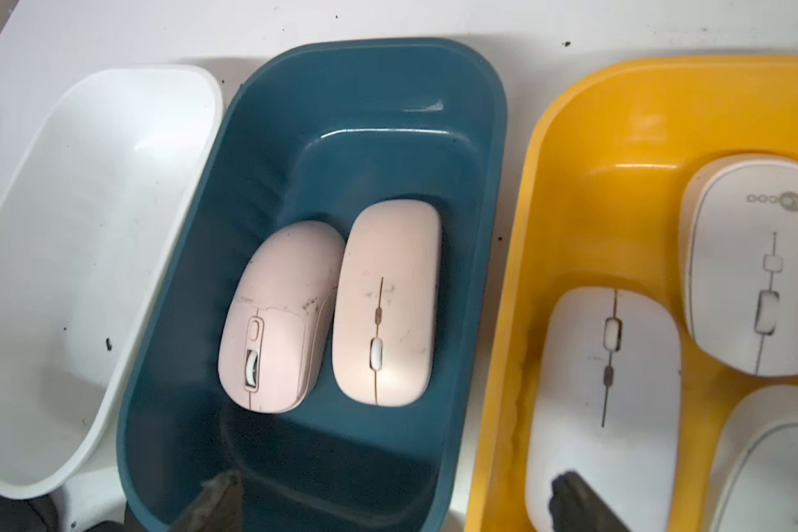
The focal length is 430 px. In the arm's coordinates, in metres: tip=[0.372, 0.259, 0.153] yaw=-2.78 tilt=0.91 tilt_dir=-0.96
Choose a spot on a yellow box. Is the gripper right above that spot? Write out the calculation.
Yellow box: pixel (718, 86)
Spot straight below the gripper: (457, 476)
Gap right in the image ~ 0.120 m
Gap up in the image ~ 0.146 m
Image right, in the arm's axes = (cos(yaw), sin(yaw)) = (cos(-2.78), sin(-2.78)) = (-0.935, -0.354)
Image up, in the arm's axes = (-sin(yaw), cos(yaw)) = (0.354, -0.935)
Move = gap right * image right + gap up * image up = 0.120 * (-0.935, -0.354) + 0.146 * (0.354, -0.935) = (-0.061, -0.179) m
Target = tip + move = (0.372, 0.259) + (-0.061, -0.179) = (0.311, 0.080) m
Distance to move = sqrt((-0.061)**2 + (-0.179)**2) = 0.189 m
Lined up (within 0.02 m)? 0.189 >= 0.02, so no
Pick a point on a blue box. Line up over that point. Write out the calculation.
Blue box: pixel (364, 67)
Spot straight below the gripper: (457, 476)
Gap right in the image ~ -0.048 m
Gap up in the image ~ 0.201 m
Image right, in the arm's axes = (cos(yaw), sin(yaw)) = (cos(-2.78), sin(-2.78)) = (-0.935, -0.354)
Image up, in the arm's axes = (-sin(yaw), cos(yaw)) = (0.354, -0.935)
Move = gap right * image right + gap up * image up = -0.048 * (-0.935, -0.354) + 0.201 * (0.354, -0.935) = (0.116, -0.171) m
Target = tip + move = (0.372, 0.259) + (0.116, -0.171) = (0.488, 0.088) m
Distance to move = sqrt(0.116**2 + (-0.171)**2) = 0.207 m
Lined up before moving (within 0.02 m)? 0.207 >= 0.02, so no
